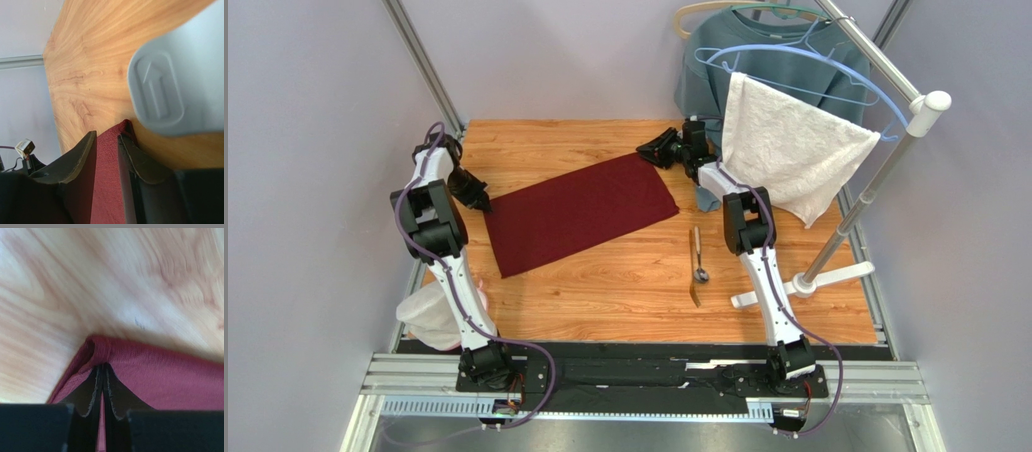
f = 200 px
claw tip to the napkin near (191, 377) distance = 9 cm
